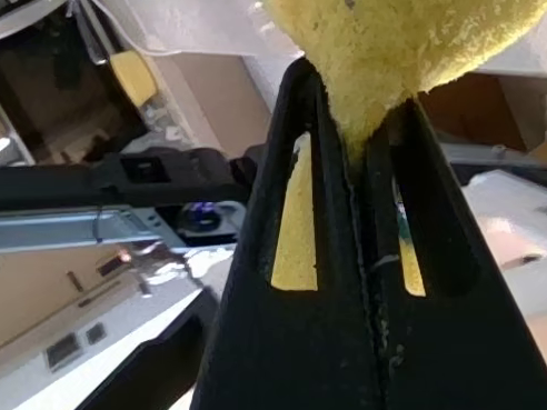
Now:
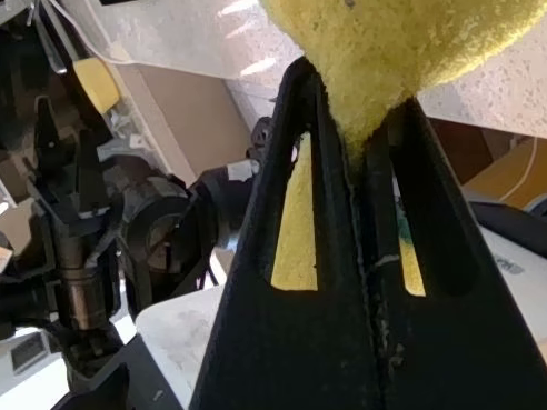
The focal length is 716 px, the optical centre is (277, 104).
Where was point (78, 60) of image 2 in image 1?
[114, 53]
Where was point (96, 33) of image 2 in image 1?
[133, 26]
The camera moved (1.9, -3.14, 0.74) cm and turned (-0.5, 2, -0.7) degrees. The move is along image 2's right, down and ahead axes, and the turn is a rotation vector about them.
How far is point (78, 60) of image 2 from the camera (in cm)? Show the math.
Match in image 1: (114, 53)
Lens distortion: small
Corrected for the turn = (114, 53) rotated by (0.5, -2, 0.7) degrees = (88, 44)
Shift in y = 44 − 60 = -16 px
Pixels from centre = 44 − 104 = -60 px
Depth = (focal length × move down − pixels from centre × move ahead) ÷ shift = (716 × (-3.14) − (-60) × 0.74) ÷ (-16) = (-2248.24 − (-44.4)) ÷ (-16) = -2203.84 ÷ (-16) = 137.7 cm
